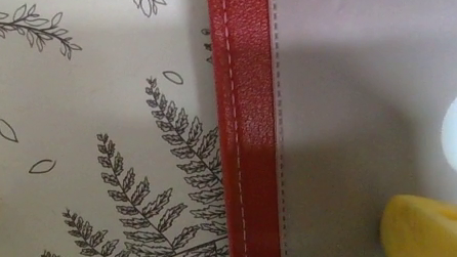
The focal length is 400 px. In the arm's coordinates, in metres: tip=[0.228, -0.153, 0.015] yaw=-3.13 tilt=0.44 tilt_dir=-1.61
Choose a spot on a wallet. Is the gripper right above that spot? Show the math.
Wallet: at (355, 34)
Where the gripper would land: (182, 210)
Offset right in the image ~ 0.038 m
Offset up in the image ~ 0.043 m
Image right, in the arm's axes = (cos(yaw), sin(yaw)) = (cos(-3.13), sin(-3.13)) = (-1.000, -0.012)
Image up, in the arm's axes = (-sin(yaw), cos(yaw)) = (0.012, -1.000)
Move = offset right * image right + offset up * image up = 0.038 * (-1.000, -0.012) + 0.043 * (0.012, -1.000) = (-0.037, -0.043) m
Goal = tip + move = (0.228, -0.153) + (-0.037, -0.043) = (0.191, -0.196) m
Distance to move = sqrt((-0.037)**2 + (-0.043)**2) = 0.057 m
Lined up (within 0.02 m)? 0.057 >= 0.02, so no
